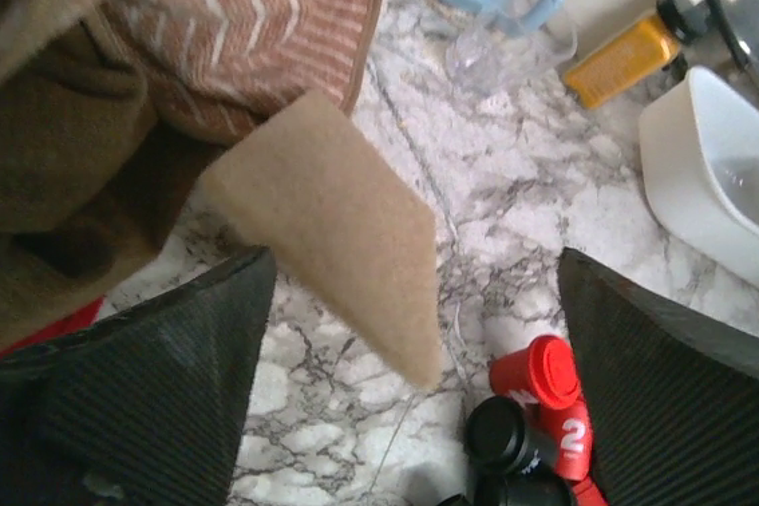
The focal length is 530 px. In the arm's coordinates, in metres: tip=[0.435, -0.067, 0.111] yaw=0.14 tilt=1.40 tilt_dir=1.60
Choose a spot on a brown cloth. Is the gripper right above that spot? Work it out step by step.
Brown cloth: at (154, 32)
Spot straight below the gripper: (268, 334)
Gap right in the picture: about -0.077 m
Gap up in the picture: about 0.106 m
Picture right, in the arm's axes = (cos(yaw), sin(yaw)) = (cos(0.14), sin(0.14)) = (0.990, 0.140)
Picture up, in the arm's axes = (-sin(yaw), cos(yaw)) = (-0.140, 0.990)
Move = gap right * picture right + gap up * picture up = -0.077 * (0.990, 0.140) + 0.106 * (-0.140, 0.990) = (-0.091, 0.094) m
Goal = tip + move = (0.435, -0.067) + (-0.091, 0.094) = (0.344, 0.027) m
Distance to move = sqrt((-0.091)^2 + 0.094^2) = 0.131 m
Lined up (within 0.02 m)? 0.131 >= 0.02, so no
